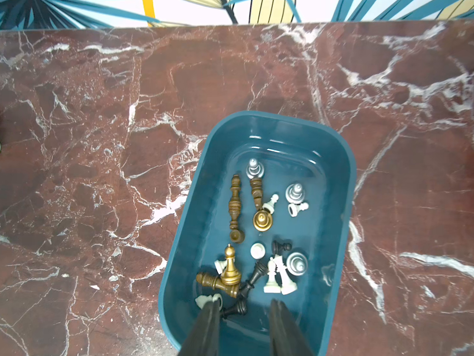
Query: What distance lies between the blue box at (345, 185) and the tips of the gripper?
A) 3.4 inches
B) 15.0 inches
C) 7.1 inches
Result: C)
